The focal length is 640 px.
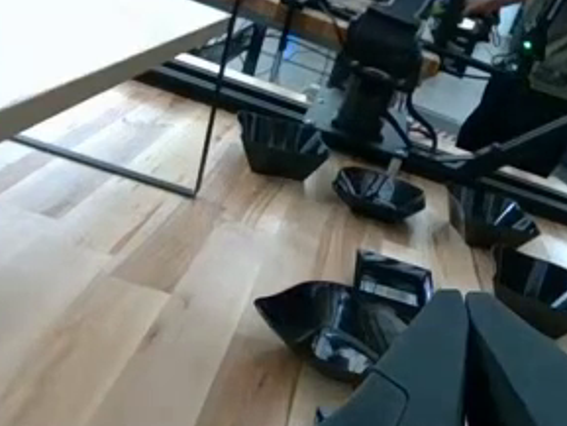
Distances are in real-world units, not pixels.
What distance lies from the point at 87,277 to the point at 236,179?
22.0cm

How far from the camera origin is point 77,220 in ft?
1.567

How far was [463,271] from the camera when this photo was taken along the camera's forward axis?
0.561 metres

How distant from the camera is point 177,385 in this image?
35.2cm

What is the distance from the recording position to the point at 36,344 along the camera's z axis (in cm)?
35.7

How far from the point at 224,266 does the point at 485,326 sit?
0.392 metres

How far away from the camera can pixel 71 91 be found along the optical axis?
285 millimetres

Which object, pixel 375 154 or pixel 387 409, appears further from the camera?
pixel 375 154

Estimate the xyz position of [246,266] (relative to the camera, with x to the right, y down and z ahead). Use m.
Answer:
(-0.025, 0.039, 0.479)

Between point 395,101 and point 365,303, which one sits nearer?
point 365,303

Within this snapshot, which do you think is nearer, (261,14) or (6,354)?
(6,354)

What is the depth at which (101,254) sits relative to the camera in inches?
17.57

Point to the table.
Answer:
(116, 230)

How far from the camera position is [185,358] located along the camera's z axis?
37.3cm

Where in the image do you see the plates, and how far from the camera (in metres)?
(354,324), 0.391 metres

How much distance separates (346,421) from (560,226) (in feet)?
2.612

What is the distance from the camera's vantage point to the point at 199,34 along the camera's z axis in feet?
1.407

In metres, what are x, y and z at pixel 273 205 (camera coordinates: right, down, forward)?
(-0.006, -0.007, 0.583)

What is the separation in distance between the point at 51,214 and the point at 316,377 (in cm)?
22.1
